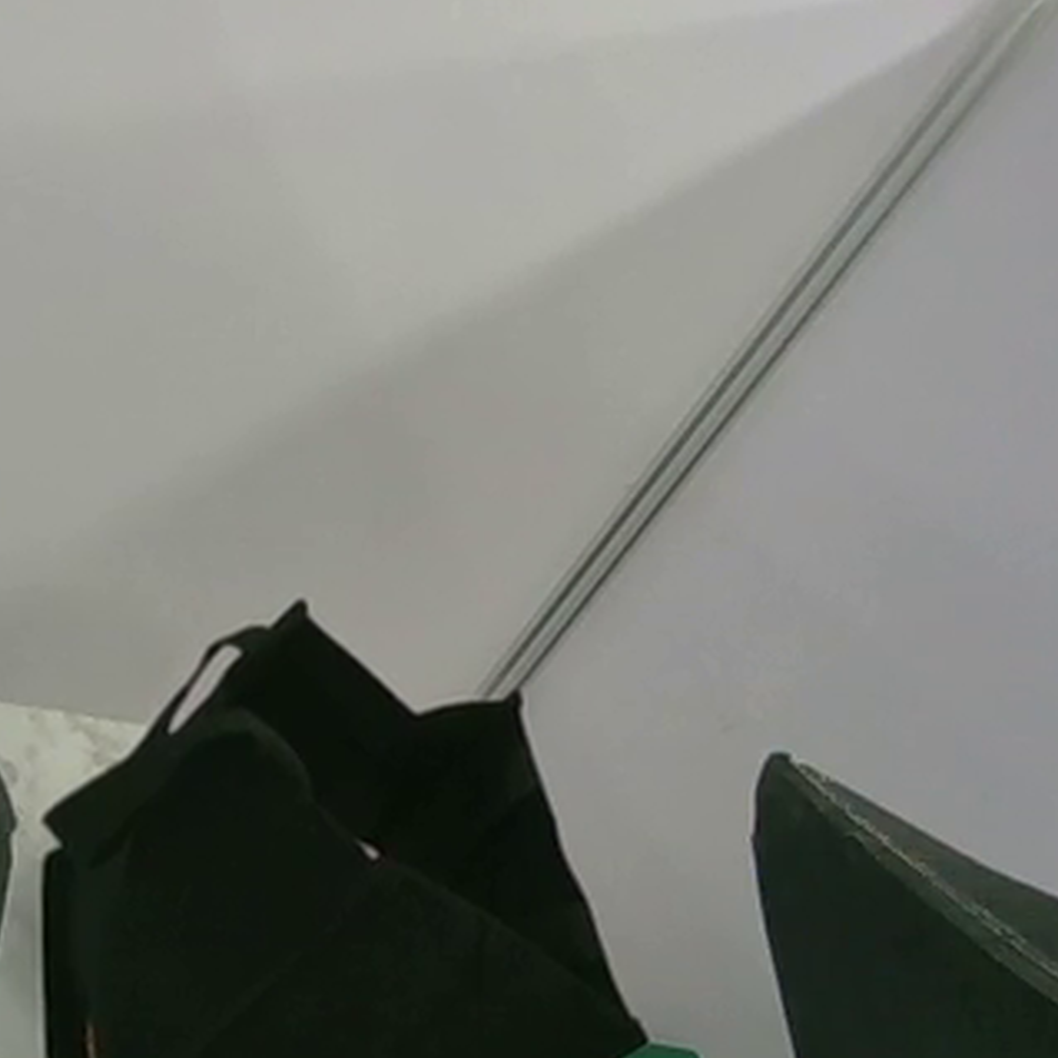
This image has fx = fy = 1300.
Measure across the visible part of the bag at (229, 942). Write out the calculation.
True size: about 34.5 cm
Opposite edges: (47, 1011), (553, 821)
Size in the image = sqrt((553 - 47)^2 + (1011 - 821)^2) = 540 px
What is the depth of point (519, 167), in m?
0.947
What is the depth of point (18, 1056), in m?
0.785
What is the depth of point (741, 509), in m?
1.166
